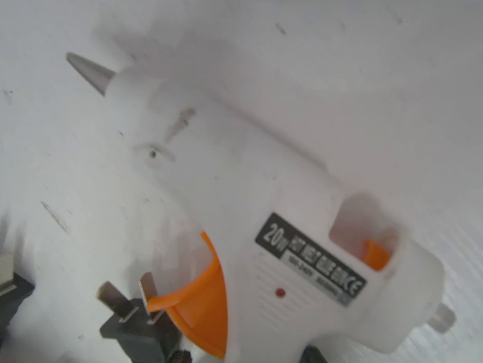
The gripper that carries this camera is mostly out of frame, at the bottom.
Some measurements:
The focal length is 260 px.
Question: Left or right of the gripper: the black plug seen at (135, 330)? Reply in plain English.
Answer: Relative to the gripper, the black plug seen at (135, 330) is on the left.

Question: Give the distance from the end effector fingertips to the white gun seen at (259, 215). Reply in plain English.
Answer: The straight-line distance between the gripper tips and the white gun seen at (259, 215) is 5.6 centimetres.

